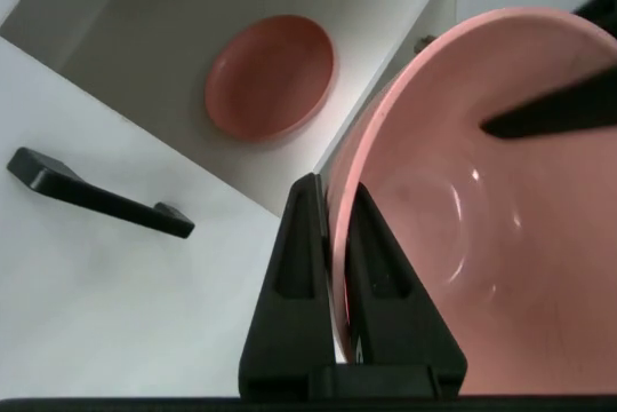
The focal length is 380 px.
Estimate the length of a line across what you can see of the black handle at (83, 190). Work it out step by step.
Actual size ≈ 10.3 cm
Endpoints: (11, 161), (189, 234)
Apparent size = √((189 − 11)² + (234 − 161)²) = 192 px
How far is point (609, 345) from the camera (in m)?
0.15
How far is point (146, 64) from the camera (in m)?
0.55
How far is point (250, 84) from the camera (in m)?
0.46
